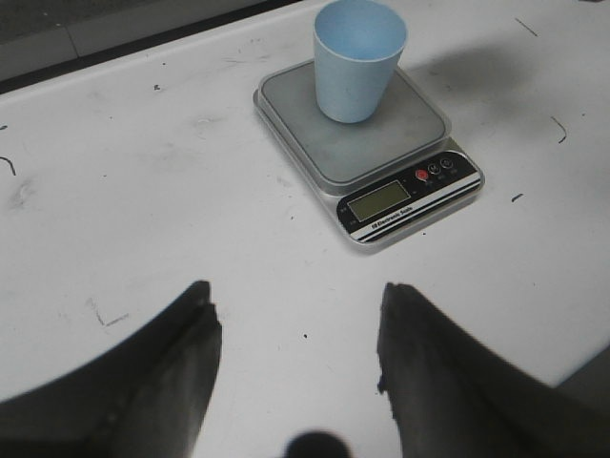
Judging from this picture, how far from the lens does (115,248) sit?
0.39 meters

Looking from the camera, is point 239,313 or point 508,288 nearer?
point 239,313

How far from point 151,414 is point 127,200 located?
1.194 ft

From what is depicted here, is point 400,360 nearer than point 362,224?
Yes

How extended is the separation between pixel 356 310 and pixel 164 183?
0.21 m

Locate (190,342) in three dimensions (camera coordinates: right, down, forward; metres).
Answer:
(-0.024, 0.028, 0.097)

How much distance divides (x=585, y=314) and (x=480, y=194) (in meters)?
0.13

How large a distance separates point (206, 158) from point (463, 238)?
0.25m

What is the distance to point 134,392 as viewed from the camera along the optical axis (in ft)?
0.24

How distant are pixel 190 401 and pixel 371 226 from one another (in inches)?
11.99

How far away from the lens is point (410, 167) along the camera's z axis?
42.4 cm

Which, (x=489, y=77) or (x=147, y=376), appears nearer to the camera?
(x=147, y=376)

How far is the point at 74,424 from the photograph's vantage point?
0.06 metres

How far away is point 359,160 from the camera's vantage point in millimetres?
408

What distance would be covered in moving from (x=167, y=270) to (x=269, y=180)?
0.12m

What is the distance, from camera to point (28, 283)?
0.37m

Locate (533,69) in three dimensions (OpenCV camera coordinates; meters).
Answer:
(0.260, -0.158, 0.538)

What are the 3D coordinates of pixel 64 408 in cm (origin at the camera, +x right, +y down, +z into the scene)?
(-3.4, 2.8, 6.6)

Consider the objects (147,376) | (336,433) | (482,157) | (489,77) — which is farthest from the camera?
(489,77)

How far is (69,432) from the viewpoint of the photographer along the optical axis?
6.0 cm

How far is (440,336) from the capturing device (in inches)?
3.60

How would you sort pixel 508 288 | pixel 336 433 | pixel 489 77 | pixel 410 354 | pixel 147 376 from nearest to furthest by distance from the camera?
pixel 147 376
pixel 410 354
pixel 336 433
pixel 508 288
pixel 489 77

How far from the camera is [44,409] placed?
6.5 centimetres
